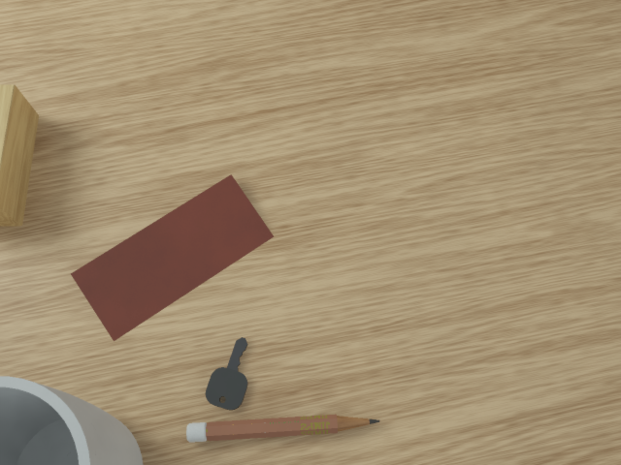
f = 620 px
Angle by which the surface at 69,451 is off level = 0°
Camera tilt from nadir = 20°
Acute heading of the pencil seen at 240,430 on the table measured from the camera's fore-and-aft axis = 86°
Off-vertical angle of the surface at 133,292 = 79°
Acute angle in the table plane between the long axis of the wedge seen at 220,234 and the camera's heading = 54°
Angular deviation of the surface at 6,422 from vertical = 4°
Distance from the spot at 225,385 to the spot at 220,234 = 9.7 cm
